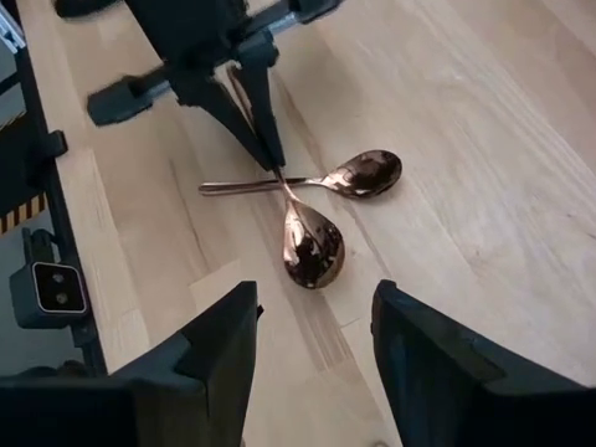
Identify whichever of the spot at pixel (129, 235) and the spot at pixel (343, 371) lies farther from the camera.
The spot at pixel (129, 235).

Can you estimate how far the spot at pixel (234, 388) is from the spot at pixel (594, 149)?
28.6 centimeters.

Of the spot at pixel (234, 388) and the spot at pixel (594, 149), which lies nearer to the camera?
The spot at pixel (234, 388).

